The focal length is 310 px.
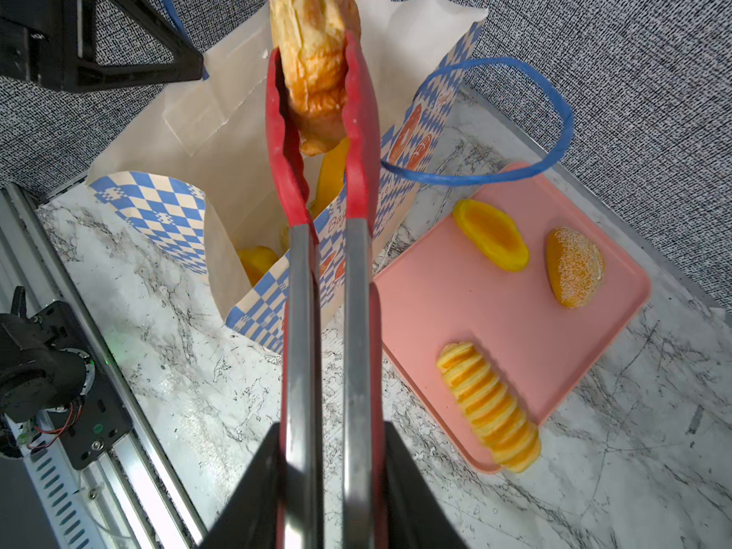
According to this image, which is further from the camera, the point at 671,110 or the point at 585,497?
the point at 671,110

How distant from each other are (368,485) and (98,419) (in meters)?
0.451

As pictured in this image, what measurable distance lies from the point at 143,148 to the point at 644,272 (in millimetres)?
647

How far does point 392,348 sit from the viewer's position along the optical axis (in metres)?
0.432

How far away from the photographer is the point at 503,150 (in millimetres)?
557

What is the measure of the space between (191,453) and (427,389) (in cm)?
30.8

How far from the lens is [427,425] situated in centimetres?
41.5

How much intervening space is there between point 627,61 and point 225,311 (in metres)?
0.594

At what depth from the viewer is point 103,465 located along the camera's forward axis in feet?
1.133

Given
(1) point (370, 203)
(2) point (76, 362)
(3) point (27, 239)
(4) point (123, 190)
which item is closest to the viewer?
(1) point (370, 203)

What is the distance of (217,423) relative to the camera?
1.238 feet

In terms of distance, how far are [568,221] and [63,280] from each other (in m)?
0.768

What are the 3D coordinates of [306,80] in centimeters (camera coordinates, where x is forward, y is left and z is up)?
(11.0, 2.3, 6.8)

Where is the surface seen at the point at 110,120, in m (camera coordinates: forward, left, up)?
(0.464, 0.430, 0.244)

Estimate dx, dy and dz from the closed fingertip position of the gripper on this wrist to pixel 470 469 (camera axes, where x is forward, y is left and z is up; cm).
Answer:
(31.3, -14.0, -18.0)

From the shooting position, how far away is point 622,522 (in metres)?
0.417

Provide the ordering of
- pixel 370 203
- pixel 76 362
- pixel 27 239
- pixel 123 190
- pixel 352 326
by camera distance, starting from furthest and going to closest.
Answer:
pixel 27 239 → pixel 76 362 → pixel 123 190 → pixel 370 203 → pixel 352 326

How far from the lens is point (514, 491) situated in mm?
409

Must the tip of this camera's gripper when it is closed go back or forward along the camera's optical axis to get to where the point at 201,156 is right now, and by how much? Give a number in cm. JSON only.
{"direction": "forward", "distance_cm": 14.0}

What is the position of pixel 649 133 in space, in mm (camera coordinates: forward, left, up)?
(481, -402, 190)

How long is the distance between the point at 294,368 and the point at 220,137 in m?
0.231

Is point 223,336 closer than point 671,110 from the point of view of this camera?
Yes

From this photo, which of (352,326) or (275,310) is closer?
(352,326)

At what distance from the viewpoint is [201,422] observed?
1.230 ft

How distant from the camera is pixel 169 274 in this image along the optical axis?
418 mm

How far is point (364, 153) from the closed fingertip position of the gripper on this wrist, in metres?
0.089

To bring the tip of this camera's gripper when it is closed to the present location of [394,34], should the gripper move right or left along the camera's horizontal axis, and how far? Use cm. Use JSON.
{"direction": "right", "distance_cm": 3.4}
